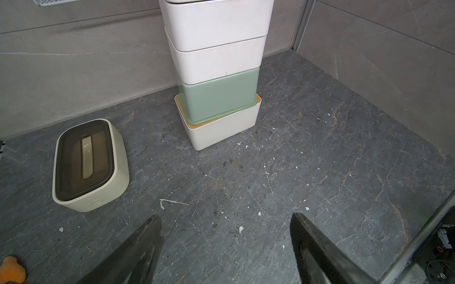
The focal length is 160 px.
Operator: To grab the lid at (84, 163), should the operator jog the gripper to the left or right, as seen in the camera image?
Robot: left
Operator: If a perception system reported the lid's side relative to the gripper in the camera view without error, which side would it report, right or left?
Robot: left
